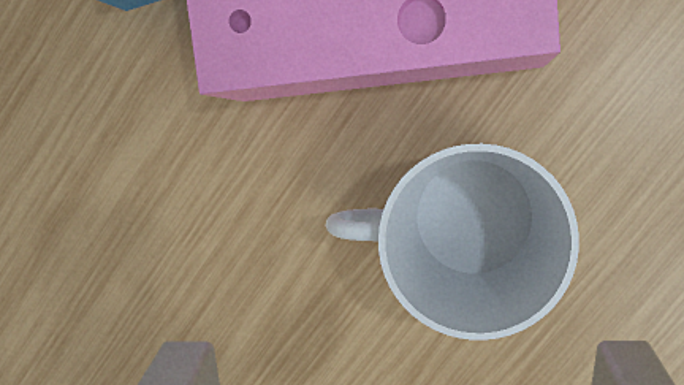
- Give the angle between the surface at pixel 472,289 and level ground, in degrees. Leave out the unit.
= 83
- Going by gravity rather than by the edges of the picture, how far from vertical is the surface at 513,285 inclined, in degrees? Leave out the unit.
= 6
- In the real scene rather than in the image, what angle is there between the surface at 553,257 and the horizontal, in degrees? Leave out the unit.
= 86
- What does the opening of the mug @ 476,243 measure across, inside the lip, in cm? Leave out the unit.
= 9
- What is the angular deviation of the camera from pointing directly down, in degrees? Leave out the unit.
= 13
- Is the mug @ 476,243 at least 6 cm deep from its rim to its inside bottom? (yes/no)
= yes
